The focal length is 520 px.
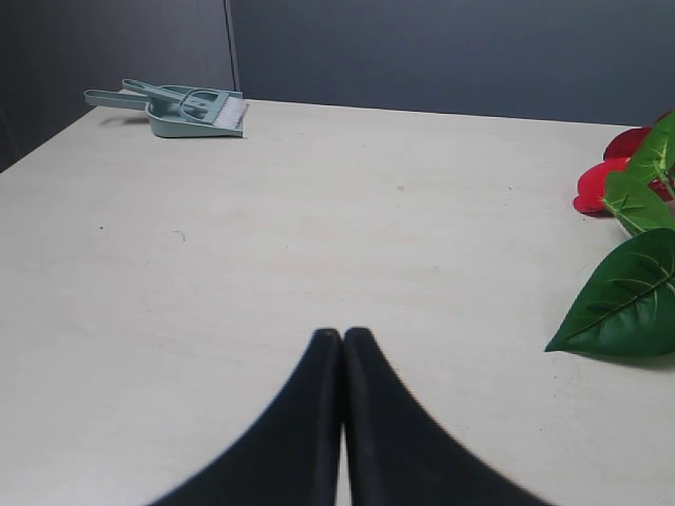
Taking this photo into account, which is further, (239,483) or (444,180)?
(444,180)

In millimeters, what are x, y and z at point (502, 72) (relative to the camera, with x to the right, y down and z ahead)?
(231, -218, 723)

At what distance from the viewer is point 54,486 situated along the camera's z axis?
0.260m

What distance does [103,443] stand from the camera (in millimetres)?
279

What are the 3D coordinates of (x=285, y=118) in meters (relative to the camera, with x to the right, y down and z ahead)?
(-0.061, -0.133, 0.624)

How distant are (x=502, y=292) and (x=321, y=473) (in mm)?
339

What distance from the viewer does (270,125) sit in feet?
1.989

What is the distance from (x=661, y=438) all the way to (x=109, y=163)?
1.649 ft

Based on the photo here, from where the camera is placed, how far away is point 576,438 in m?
0.286

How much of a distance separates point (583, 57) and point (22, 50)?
2.675 feet

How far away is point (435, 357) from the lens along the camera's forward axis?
1.079ft

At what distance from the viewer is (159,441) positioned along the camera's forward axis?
28.0 cm

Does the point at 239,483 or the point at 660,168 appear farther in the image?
the point at 660,168

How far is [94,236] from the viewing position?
42.4cm

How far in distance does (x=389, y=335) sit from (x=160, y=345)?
148mm

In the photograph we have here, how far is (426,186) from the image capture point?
502mm

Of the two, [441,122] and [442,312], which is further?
[441,122]

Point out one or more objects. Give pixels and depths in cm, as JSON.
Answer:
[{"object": "matching brush", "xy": [216, 109], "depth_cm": 59.9}]
